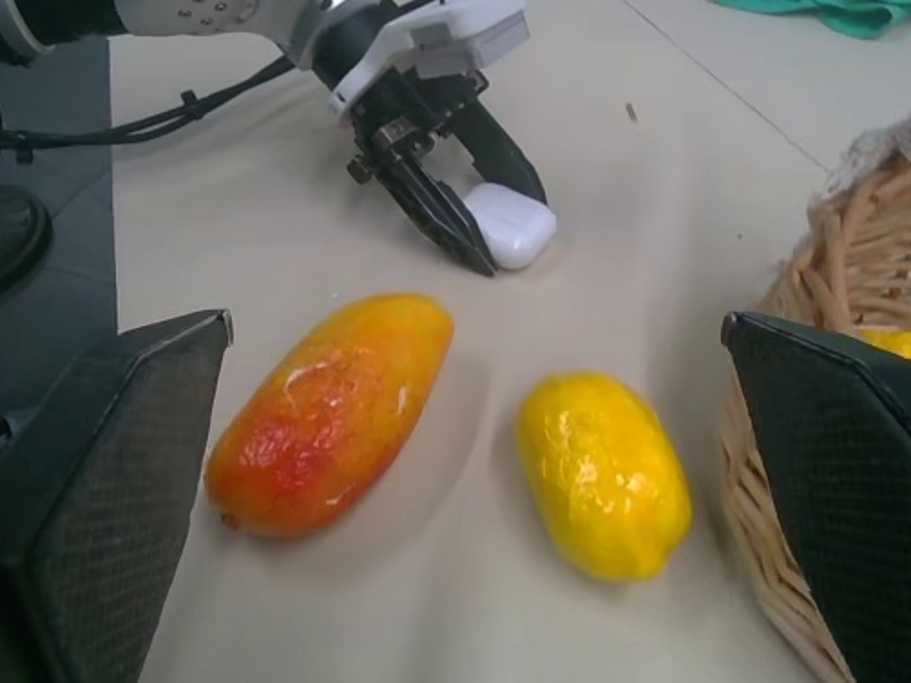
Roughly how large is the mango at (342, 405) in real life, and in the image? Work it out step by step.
Physical size: about 10.7 cm
Endpoints: (234, 526), (435, 303)
Size in pixels = sqrt((435 - 234)^2 + (526 - 303)^2) = 300 px
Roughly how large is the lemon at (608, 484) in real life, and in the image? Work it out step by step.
Physical size: about 6.8 cm
Endpoints: (565, 375), (645, 577)
Size in pixels = sqrt((645 - 565)^2 + (577 - 375)^2) = 217 px
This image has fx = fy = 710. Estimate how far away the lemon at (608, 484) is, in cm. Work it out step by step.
Depth = focal length * physical size / size in pixels = 710 * 6.8 / 217 = 22.2 cm
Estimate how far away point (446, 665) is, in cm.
21.7
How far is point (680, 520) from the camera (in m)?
0.217
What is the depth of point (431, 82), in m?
0.318
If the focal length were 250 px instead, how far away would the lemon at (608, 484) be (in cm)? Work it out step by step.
Depth = focal length * physical size / size in pixels = 250 * 6.8 / 217 = 7.8 cm
